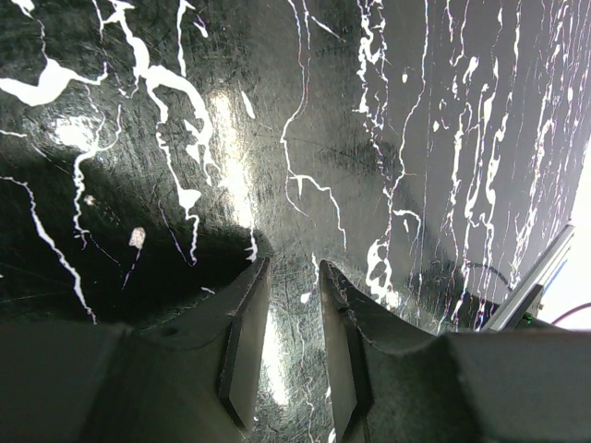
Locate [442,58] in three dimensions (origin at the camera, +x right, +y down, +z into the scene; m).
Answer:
(0.086, -0.099, 0.211)

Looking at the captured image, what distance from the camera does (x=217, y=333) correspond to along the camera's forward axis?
0.245 ft

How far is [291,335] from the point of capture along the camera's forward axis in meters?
0.178

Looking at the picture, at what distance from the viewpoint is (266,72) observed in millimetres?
131

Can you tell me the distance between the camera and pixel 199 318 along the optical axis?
85 millimetres

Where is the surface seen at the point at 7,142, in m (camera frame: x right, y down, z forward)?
(-0.070, -0.020, 0.086)

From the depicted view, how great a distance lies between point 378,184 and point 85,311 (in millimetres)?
148

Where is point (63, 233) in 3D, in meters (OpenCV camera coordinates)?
(-0.065, 0.002, 0.099)

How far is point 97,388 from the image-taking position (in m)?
0.030

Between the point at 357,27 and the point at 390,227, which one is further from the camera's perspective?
the point at 390,227

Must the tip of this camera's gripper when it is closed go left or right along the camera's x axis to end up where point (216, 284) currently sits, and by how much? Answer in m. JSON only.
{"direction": "left", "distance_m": 0.029}

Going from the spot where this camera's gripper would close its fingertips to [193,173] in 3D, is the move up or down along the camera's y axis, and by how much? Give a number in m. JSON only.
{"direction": "up", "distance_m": 0.037}

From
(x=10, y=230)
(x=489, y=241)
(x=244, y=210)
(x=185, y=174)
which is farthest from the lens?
(x=489, y=241)

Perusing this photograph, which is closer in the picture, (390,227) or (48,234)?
(48,234)

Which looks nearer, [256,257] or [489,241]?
[256,257]

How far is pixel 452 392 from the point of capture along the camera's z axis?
0.033 meters

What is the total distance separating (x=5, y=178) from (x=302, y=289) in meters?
0.123

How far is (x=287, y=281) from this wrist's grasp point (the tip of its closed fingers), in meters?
0.019

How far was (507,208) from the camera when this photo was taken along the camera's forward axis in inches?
14.46

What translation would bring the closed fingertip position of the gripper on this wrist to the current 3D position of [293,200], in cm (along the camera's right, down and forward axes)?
(0.0, -3.0, 0.7)

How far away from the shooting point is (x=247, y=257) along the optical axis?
0.480 ft

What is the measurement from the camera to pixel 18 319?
0.317 feet

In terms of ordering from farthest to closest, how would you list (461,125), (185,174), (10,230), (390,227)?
(461,125) > (390,227) > (185,174) > (10,230)

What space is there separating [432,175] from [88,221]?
8.05 inches

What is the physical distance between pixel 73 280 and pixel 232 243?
0.178 ft

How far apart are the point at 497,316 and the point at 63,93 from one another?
0.491 metres
